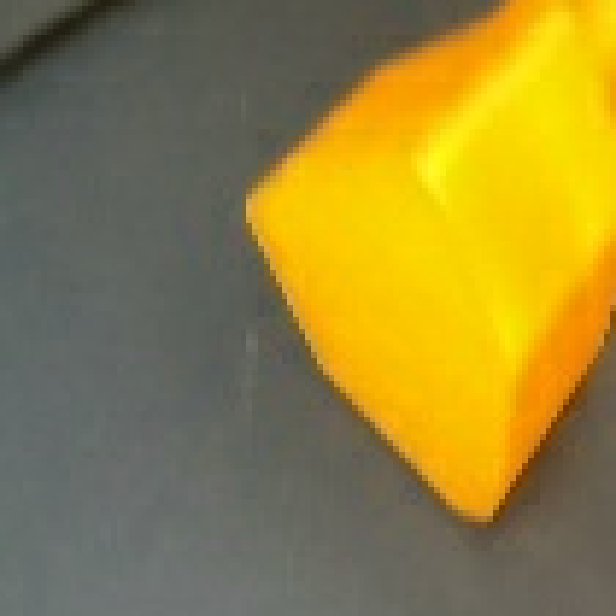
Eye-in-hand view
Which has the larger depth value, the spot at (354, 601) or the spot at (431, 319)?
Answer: spot at (354, 601)
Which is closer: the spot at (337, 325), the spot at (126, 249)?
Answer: spot at (337, 325)
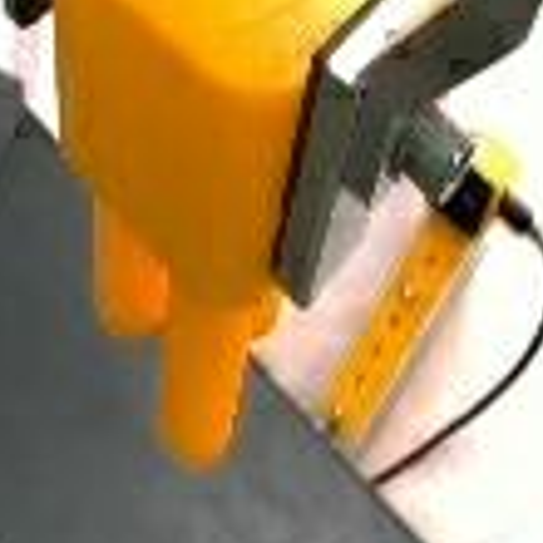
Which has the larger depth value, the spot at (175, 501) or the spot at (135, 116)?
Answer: spot at (175, 501)
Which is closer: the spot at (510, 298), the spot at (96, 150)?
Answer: spot at (96, 150)
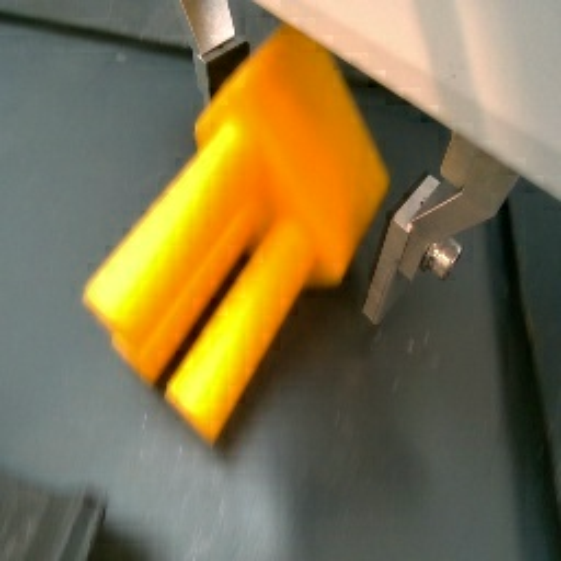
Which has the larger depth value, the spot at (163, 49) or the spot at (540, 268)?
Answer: spot at (163, 49)
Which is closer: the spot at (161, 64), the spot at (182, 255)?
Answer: spot at (182, 255)
